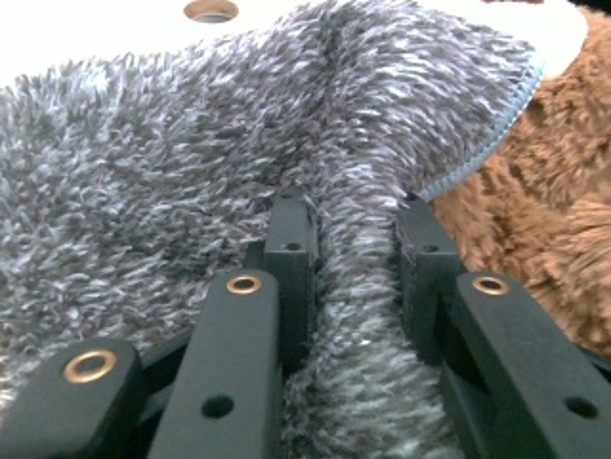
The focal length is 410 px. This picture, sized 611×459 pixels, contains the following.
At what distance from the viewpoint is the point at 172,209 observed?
0.424 feet

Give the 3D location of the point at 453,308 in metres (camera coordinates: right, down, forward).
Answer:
(0.026, 0.014, 0.073)

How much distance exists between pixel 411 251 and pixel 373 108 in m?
0.041

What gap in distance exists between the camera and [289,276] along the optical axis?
3.19 inches

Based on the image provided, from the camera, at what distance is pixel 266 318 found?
6.6cm

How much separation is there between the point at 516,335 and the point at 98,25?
15.82 inches

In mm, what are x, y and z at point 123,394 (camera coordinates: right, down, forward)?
(-25, 22, 56)

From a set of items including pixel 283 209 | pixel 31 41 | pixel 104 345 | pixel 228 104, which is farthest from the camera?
pixel 31 41

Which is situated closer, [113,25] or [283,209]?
[283,209]

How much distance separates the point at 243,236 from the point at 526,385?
89 millimetres

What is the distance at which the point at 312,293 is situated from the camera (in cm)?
8.5

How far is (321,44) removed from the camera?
11.6 cm

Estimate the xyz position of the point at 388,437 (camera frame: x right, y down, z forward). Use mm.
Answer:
(15, 37, 74)

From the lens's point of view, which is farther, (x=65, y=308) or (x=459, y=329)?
(x=65, y=308)

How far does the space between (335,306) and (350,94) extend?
0.180 ft

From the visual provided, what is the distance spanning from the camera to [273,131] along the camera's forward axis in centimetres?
12.0

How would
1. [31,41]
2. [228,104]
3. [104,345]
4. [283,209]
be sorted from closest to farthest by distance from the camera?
1. [104,345]
2. [283,209]
3. [228,104]
4. [31,41]

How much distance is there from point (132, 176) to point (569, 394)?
0.124 meters

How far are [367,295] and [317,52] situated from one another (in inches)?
2.78

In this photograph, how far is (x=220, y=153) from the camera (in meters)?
0.127

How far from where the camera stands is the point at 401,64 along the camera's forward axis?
10.5 cm

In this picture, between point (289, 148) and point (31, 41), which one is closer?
point (289, 148)

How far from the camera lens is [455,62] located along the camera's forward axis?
108 mm
